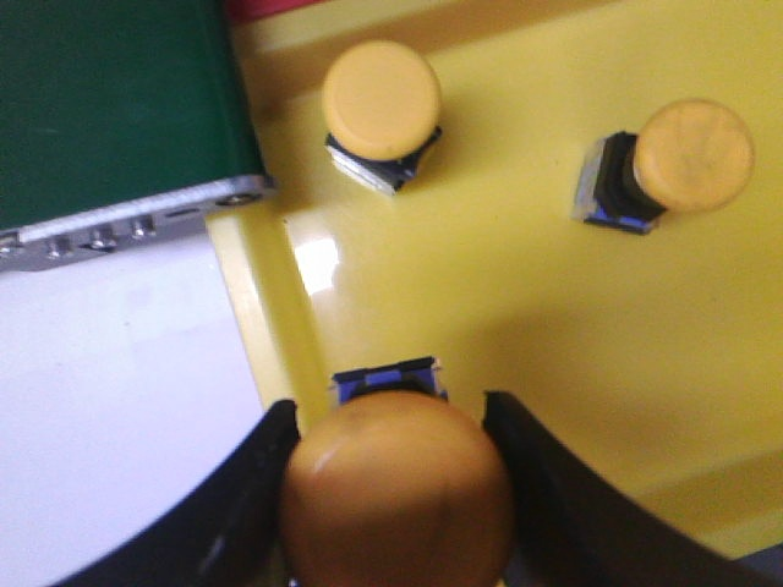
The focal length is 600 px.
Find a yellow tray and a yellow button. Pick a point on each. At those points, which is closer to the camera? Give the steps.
Yellow tray: at (640, 343), depth: about 26.3 cm
Yellow button: at (382, 91), depth: about 18.8 cm
Compare the depths: 18.8 < 26.3
Closer: yellow button
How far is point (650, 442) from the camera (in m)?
0.26
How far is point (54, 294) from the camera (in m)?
0.26
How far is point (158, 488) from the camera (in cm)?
26.1
